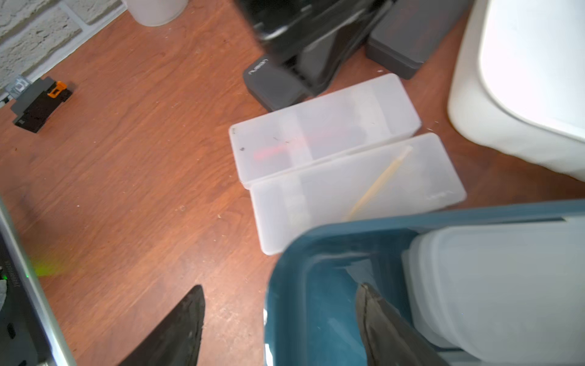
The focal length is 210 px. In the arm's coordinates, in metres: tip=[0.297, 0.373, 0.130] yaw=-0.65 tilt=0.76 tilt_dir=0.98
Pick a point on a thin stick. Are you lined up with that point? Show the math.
Thin stick: at (397, 163)
Where the gripper would land if it went straight down: (288, 279)
Offset right in the picture: about 0.112 m
Offset up in the picture: about 0.099 m
Picture right, in the arm's axes = (cos(yaw), sin(yaw)) = (cos(-0.65), sin(-0.65)) = (0.796, -0.605)
Picture up, in the arm's axes = (-sin(yaw), cos(yaw)) = (0.605, 0.796)
Move = offset right * picture right + offset up * picture up = 0.112 * (0.796, -0.605) + 0.099 * (0.605, 0.796) = (0.149, 0.011) m
Target = tip + move = (0.297, 0.373) + (0.149, 0.011) = (0.446, 0.384) m
Distance to move = sqrt(0.149^2 + 0.011^2) = 0.149 m
Lined up (within 0.02 m)? 0.149 >= 0.02, so no
